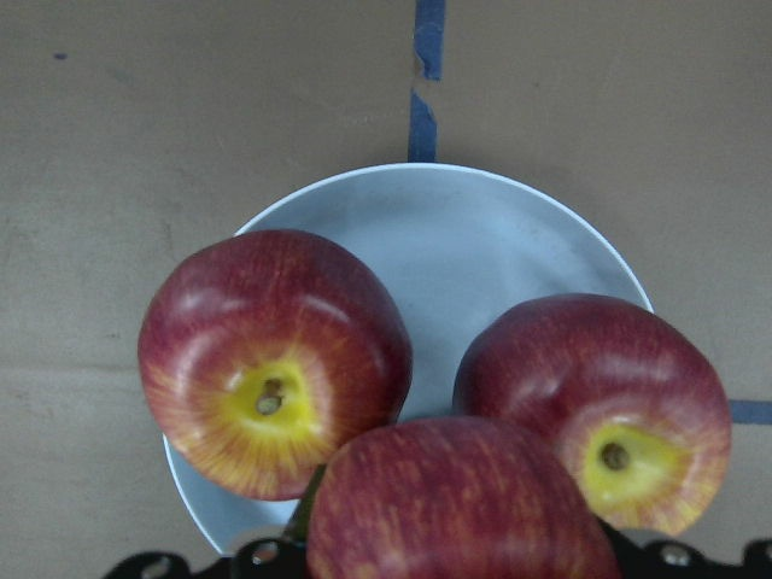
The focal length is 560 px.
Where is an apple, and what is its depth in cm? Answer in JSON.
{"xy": [274, 350], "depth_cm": 14.2}
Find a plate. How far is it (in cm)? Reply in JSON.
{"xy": [465, 241], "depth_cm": 20.0}
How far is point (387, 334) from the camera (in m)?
0.151
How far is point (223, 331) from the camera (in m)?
0.141
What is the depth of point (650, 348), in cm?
15.2
